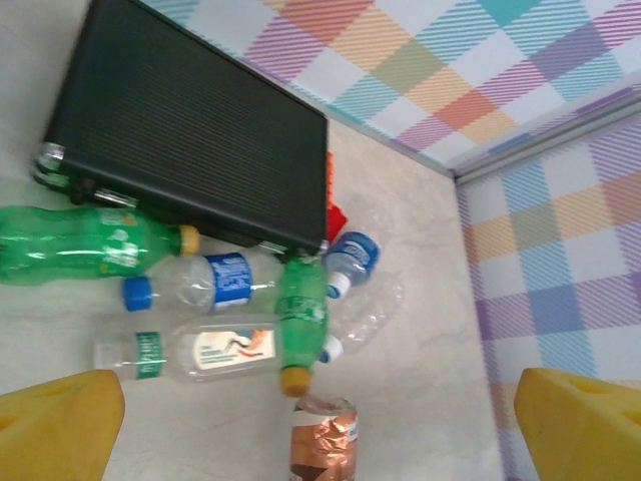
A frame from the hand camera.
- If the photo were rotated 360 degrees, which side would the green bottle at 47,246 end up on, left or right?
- Left.
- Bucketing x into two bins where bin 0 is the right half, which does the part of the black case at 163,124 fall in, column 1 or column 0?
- Column 1.
